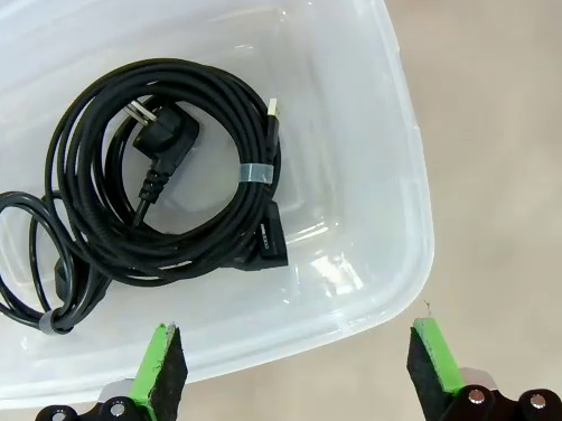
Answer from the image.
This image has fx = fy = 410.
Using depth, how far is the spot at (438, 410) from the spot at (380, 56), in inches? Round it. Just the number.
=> 6
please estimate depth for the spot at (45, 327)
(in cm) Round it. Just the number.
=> 23
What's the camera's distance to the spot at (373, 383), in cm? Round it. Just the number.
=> 32
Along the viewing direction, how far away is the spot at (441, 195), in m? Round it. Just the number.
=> 0.30
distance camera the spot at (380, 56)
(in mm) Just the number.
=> 168
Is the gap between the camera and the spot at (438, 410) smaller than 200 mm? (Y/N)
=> Y
